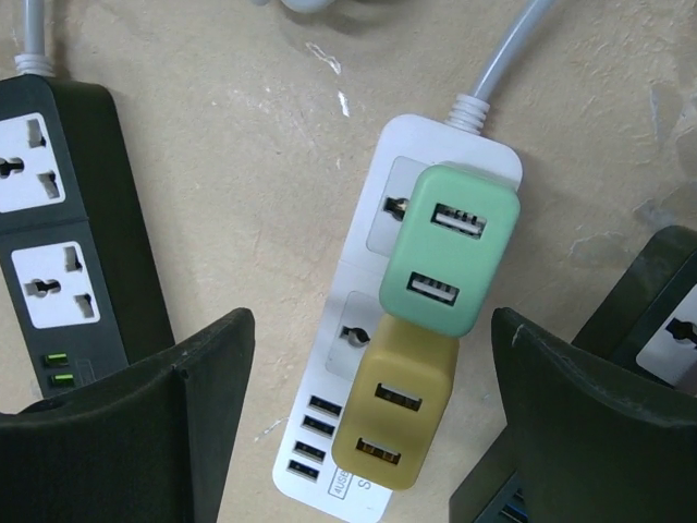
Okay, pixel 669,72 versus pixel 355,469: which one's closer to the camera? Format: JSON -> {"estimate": "pixel 355,469"}
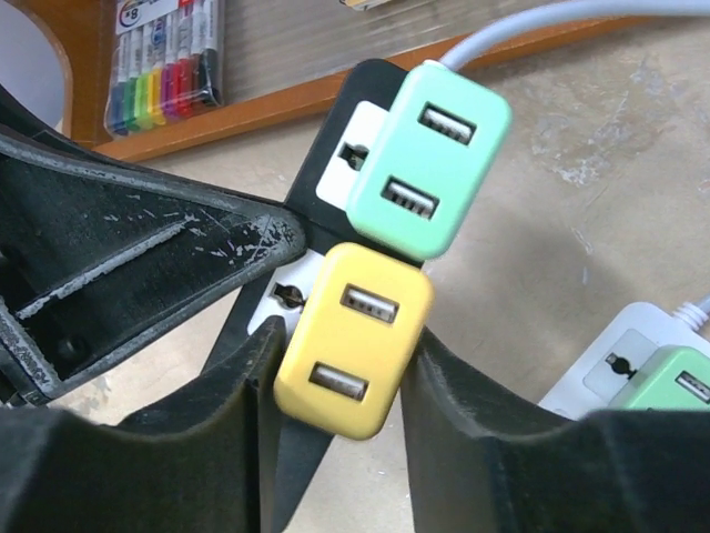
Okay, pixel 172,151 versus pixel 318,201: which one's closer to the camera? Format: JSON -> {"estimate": "pixel 318,201"}
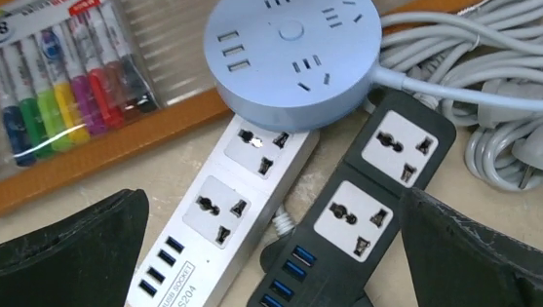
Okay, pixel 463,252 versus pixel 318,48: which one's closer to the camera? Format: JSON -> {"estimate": "pixel 463,252"}
